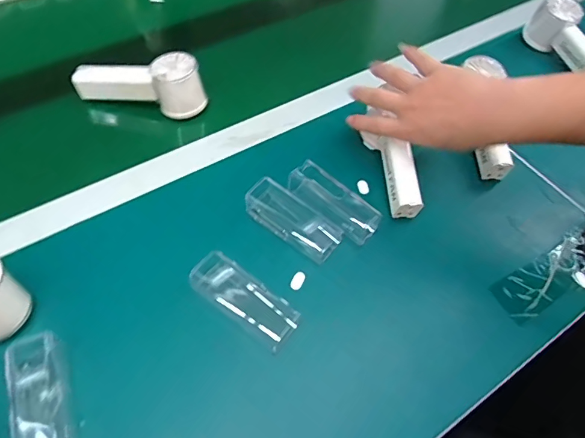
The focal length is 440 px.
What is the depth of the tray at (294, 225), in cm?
44.8
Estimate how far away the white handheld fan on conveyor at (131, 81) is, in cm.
53.1
